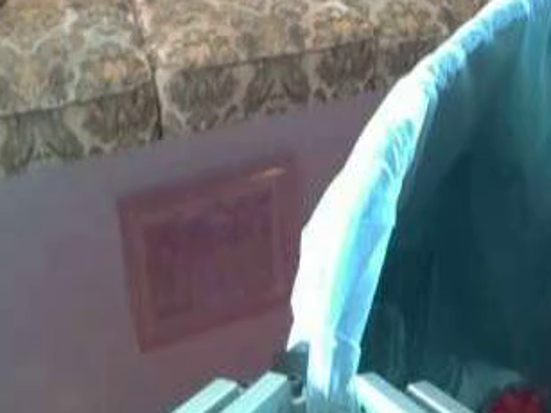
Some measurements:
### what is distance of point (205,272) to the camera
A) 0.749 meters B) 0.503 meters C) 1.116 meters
A

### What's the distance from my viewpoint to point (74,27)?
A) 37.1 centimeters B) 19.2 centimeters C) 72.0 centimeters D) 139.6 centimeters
D

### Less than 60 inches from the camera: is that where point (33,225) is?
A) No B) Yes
B

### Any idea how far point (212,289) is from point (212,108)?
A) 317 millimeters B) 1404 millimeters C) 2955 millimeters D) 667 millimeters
D

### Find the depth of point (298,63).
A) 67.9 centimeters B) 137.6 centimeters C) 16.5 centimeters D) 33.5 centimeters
B

